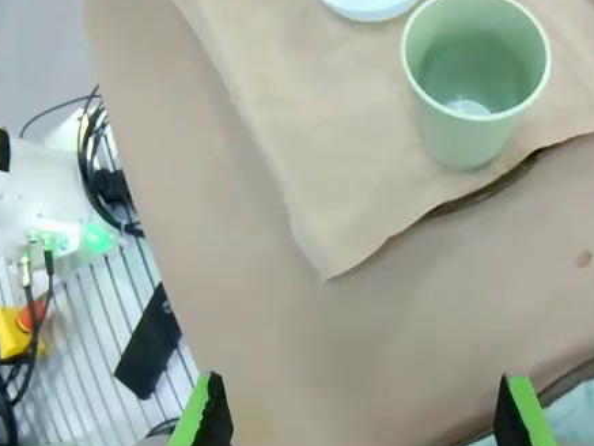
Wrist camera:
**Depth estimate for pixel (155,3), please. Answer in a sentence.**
The distance from the camera to pixel (155,3) is 550 mm.

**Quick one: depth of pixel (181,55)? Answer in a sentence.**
Pixel (181,55) lies at roughly 519 mm from the camera.

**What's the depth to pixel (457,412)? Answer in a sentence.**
The distance from the camera to pixel (457,412) comes out to 371 mm.

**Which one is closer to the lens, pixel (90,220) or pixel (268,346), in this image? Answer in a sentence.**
Of pixel (90,220) and pixel (268,346), the camera is closer to pixel (268,346).

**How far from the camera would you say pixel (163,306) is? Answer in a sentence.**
Pixel (163,306) is at a depth of 615 mm.

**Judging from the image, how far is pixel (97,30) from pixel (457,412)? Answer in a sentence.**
Pixel (97,30) and pixel (457,412) are 599 mm apart.

